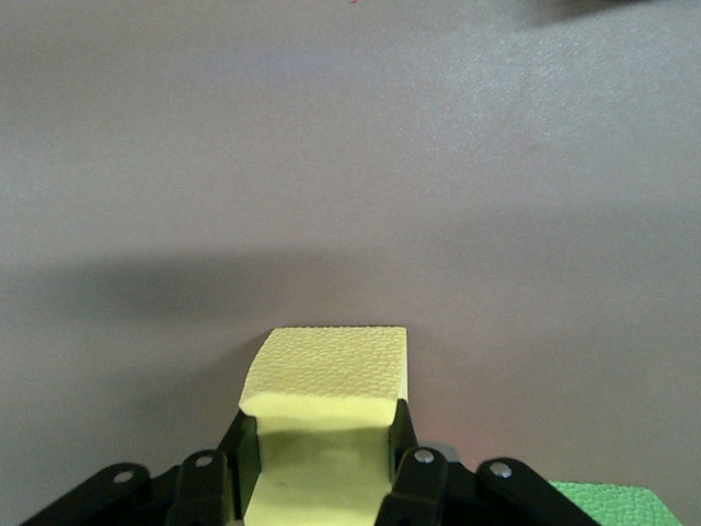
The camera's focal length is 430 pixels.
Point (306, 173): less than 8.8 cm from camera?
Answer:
no
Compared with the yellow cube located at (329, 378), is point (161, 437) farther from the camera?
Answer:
yes
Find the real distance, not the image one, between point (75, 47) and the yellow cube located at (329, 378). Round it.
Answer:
The actual distance between point (75, 47) and the yellow cube located at (329, 378) is close to 17 cm.
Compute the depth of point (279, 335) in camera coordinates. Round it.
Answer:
The scene depth at point (279, 335) is 19 cm.
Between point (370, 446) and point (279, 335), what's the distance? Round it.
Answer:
Taking depth into account, point (370, 446) and point (279, 335) are 7 cm apart.
